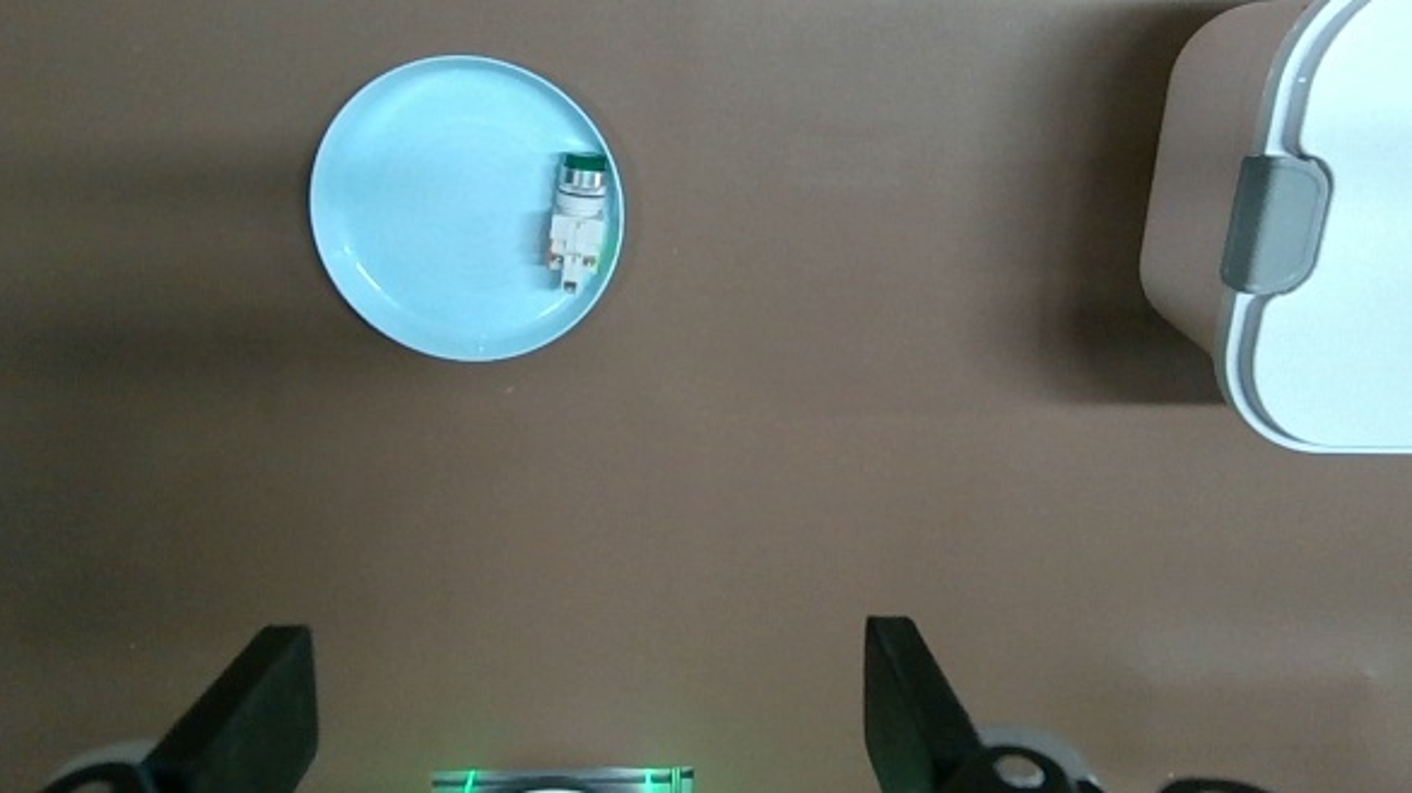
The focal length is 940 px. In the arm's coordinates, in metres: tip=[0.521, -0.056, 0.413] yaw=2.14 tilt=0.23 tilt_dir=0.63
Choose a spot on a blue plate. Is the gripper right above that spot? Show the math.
Blue plate: pixel (439, 160)
Spot straight below the gripper: (624, 176)
Error right in the image ≈ -0.110 m
Error up in the image ≈ 0.012 m
Image right, in the arm's axes = (cos(yaw), sin(yaw)) = (cos(2.14), sin(2.14)) = (-0.539, 0.842)
Image up, in the arm's axes = (-sin(yaw), cos(yaw)) = (-0.842, -0.539)
Move = error right × image right + error up × image up = -0.110 × (-0.539, 0.842) + 0.012 × (-0.842, -0.539) = (0.049, -0.099) m
Target = tip + move = (0.521, -0.056) + (0.049, -0.099) = (0.570, -0.155) m
Length of the move = √(0.049² + (-0.099)²) = 0.110 m
Lined up (within 0.02 m)? 0.110 ≥ 0.02, so no
